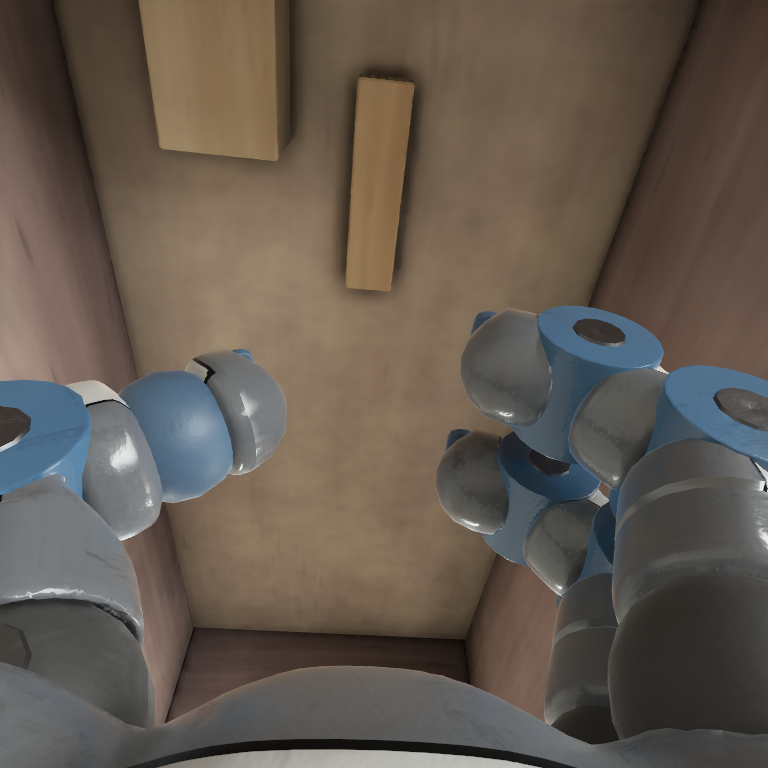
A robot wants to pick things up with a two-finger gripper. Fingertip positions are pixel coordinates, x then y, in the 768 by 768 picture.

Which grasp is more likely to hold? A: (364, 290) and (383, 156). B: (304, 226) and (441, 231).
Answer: B

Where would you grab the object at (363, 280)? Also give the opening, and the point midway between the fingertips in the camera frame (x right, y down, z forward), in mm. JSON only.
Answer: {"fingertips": [[322, 184], [427, 194]], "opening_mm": 43, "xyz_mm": [-3, -79, 207]}

